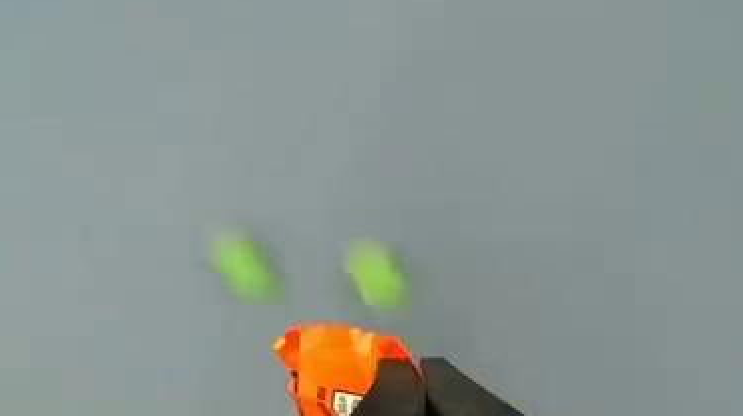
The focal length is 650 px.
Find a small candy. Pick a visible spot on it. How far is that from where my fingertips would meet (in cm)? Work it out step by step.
Where the fingertips would meet: pixel (413, 400), depth ≈ 11.0 cm
Small candy: pixel (373, 269), depth ≈ 17.8 cm
Ahead = object depth − fingertip depth = 17.8 − 11.0 = 6.8 cm
Right of the fingertips ≈ -0.5 cm
Down from the fingertips ≈ -2.4 cm
Total distance = √(ahead² + right² + down²) = √(6.8² + (-0.5)² + (-2.4)²) = 7.2 cm
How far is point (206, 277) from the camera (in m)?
0.18
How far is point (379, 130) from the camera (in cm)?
17.7
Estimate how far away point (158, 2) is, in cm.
17.7
